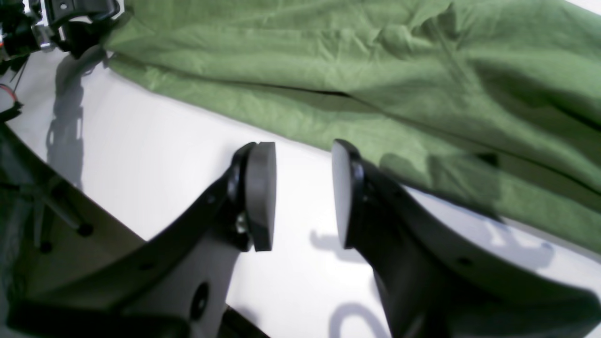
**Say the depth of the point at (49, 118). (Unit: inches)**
16.6

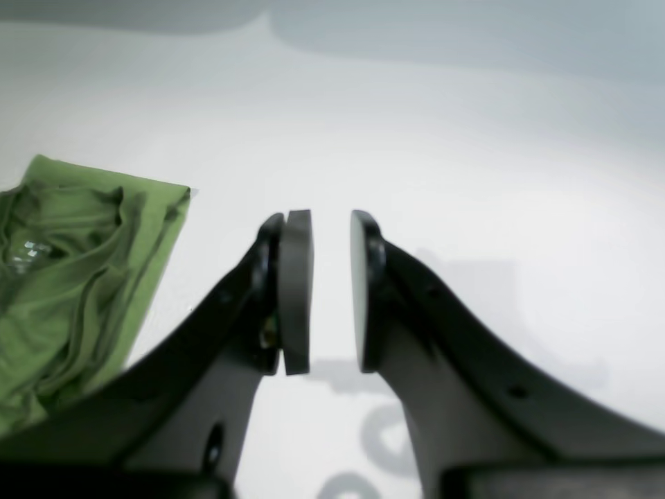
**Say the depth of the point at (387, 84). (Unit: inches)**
12.8

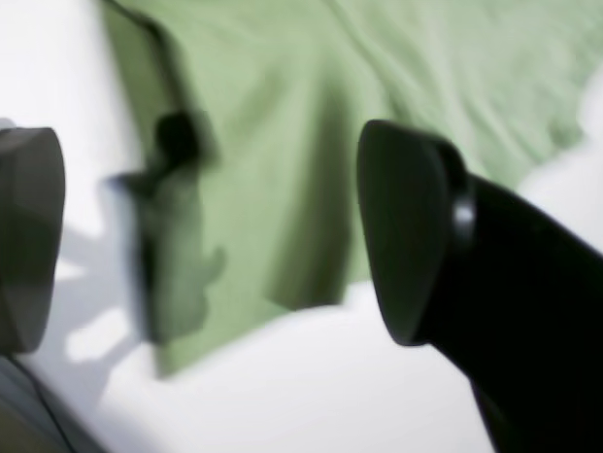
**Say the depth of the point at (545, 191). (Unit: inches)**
15.9

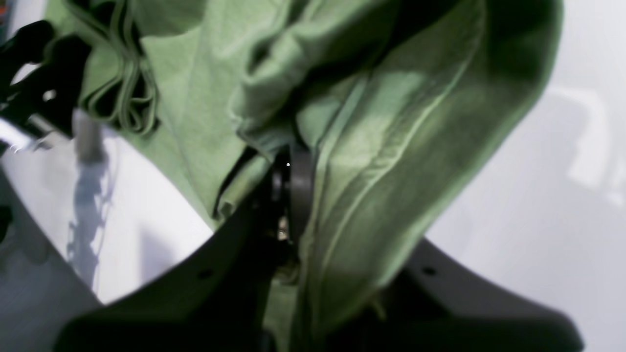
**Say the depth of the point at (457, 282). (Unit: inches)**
2.2

